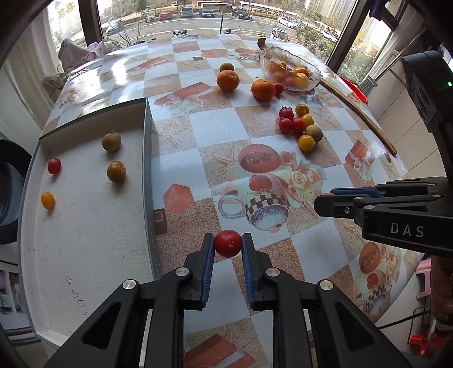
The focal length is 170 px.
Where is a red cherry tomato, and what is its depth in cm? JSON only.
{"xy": [227, 243], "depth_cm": 11.1}
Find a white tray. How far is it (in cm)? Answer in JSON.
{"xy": [85, 226], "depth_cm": 14.1}
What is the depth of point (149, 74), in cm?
25.8
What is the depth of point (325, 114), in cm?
26.4
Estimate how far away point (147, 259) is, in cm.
14.3
